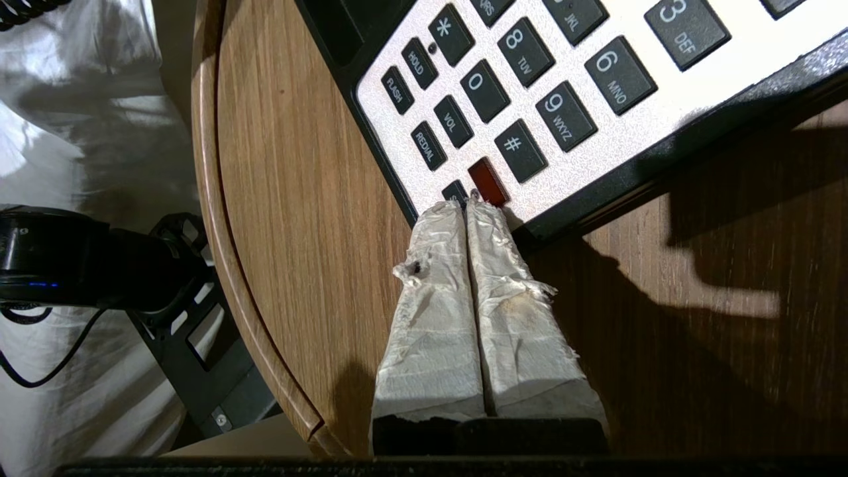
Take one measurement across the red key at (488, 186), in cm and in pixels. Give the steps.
Physical size ≈ 1.5 cm
Endpoints: (476, 163), (500, 207)
Apparent size = √((500 − 476)² + (207 − 163)²) = 50 px
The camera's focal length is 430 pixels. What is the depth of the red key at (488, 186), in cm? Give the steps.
Distance = focal length × physical size / apparent size = 430 × 1.5 / 50 = 12.9 cm
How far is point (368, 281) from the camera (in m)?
0.210
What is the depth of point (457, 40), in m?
0.121
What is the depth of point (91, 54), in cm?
38.1
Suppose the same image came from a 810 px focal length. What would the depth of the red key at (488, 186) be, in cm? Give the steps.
Distance = focal length × physical size / apparent size = 810 × 1.5 / 50 = 24.3 cm
